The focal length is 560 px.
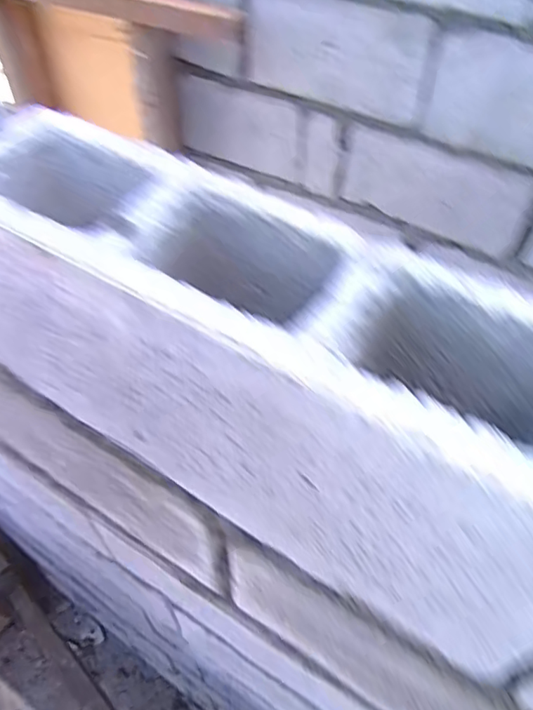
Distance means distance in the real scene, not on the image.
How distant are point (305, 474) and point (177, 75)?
51.53 inches

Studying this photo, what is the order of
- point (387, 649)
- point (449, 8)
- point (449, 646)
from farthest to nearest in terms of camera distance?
point (449, 8), point (387, 649), point (449, 646)

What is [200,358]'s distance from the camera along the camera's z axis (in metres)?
0.250

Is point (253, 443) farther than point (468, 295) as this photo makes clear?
Yes

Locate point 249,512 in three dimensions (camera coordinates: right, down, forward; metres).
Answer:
(-0.011, 0.099, 0.352)

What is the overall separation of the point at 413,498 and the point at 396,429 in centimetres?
4.1

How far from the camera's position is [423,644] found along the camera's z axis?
1.083 ft

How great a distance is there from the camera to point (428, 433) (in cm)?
20.5

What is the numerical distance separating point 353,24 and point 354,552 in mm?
1118

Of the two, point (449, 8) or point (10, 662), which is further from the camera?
point (10, 662)

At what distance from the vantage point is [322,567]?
0.343 meters

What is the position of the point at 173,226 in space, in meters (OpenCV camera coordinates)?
(-0.048, -0.068, 0.287)

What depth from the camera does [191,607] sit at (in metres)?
0.757

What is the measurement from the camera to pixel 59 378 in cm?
39.1

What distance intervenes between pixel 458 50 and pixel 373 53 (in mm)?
213

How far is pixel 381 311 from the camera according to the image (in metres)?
0.248

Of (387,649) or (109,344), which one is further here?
(387,649)

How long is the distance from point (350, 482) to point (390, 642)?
0.574 ft

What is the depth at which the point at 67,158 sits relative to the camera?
31.9 cm

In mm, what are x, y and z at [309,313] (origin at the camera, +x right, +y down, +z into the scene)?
(18, -18, 238)

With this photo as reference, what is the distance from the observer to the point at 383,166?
1.243 m

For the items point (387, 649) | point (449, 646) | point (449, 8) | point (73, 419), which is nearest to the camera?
point (449, 646)

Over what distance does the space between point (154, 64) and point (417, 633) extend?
133.4cm
